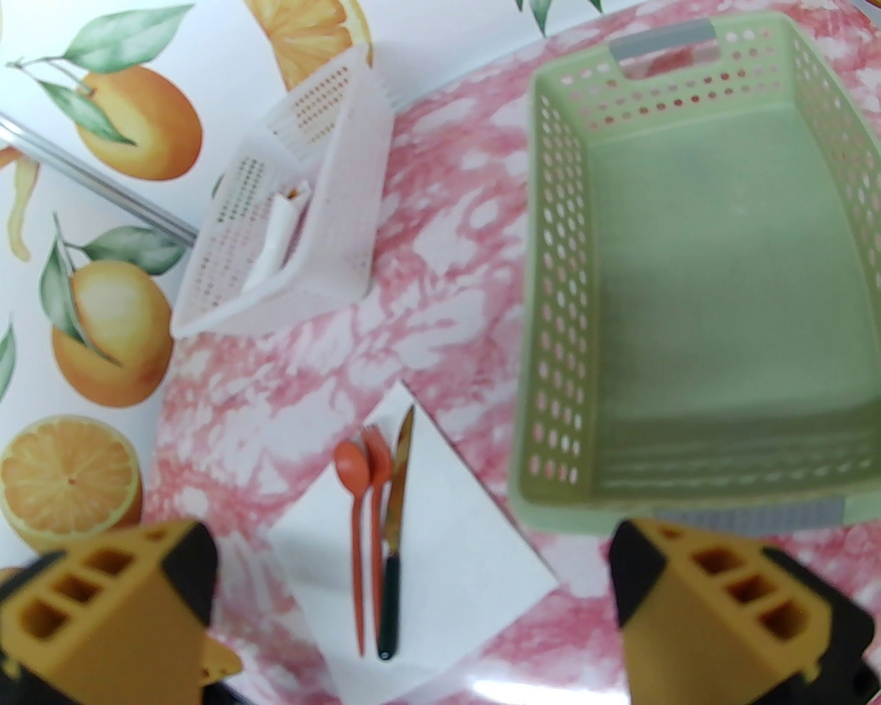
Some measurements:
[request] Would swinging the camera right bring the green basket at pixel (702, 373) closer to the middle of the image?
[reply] yes
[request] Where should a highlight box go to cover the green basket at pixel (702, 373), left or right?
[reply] right
